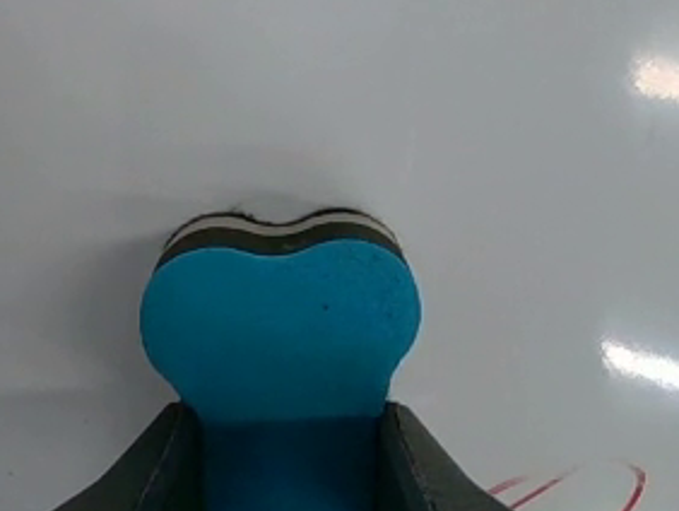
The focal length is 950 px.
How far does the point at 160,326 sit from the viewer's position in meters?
0.13

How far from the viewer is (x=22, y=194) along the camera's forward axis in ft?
0.46

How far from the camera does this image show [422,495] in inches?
4.06

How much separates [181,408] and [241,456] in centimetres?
1.2

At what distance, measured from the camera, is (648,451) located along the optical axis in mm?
158

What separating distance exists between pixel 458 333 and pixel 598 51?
0.05 m

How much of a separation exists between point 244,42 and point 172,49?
10 millimetres

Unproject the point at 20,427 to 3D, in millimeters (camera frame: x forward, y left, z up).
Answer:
(152, 52, -28)

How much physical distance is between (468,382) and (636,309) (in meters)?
0.03

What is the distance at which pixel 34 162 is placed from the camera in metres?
0.14

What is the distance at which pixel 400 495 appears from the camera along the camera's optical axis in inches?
4.24

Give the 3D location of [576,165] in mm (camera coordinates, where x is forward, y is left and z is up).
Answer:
(143, -35, 13)

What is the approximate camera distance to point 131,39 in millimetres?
135

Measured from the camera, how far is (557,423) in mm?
155

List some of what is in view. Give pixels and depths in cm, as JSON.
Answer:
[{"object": "blue eraser", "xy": [280, 326], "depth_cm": 12.9}, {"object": "whiteboard", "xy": [485, 13], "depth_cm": 13.6}, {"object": "red handwriting", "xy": [595, 507], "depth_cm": 16.1}]
